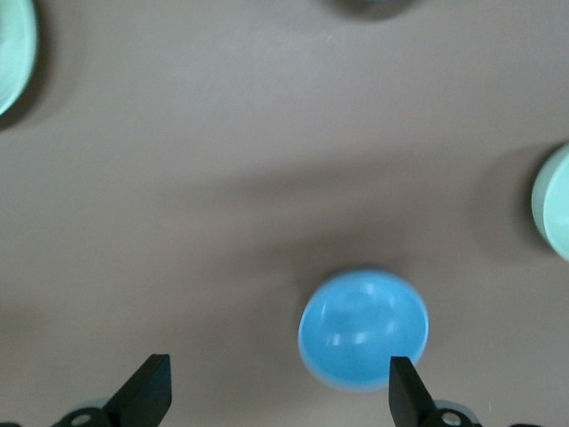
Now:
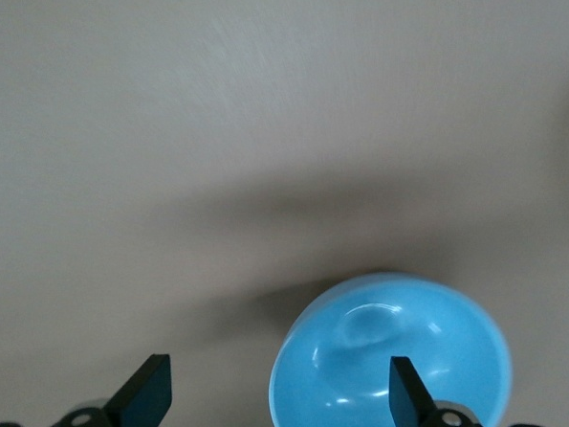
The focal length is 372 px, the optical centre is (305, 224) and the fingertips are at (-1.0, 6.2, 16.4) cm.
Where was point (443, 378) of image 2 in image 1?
[394, 332]
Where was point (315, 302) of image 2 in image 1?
[323, 287]
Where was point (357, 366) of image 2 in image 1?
[348, 320]
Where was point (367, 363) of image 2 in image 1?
[354, 319]
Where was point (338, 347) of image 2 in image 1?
[336, 310]
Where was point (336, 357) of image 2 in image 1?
[335, 316]
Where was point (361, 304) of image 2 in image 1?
[350, 289]
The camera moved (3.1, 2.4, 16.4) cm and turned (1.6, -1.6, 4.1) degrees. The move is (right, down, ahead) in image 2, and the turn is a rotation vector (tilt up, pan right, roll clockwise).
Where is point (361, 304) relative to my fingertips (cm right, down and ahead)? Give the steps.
Match in image 1: (350, 289)
Lens distortion: small, but the shift is too small to rely on once the turn is undone
Estimated depth ~ 24.4 cm
Right of the camera = (x - centre x) * depth / focal length = (361 - 305) * 24.4 / 372 = 3.7 cm
Down from the camera = (y - centre y) * depth / focal length = (304 - 224) * 24.4 / 372 = 5.2 cm
From the fingertips = (right, down, depth) - fingertips = (3.7, 5.2, 24.4) - (-1.0, 6.2, 16.4) = (4.7, -1.0, 8.0) cm
Would the fingertips close on that exact spot? no
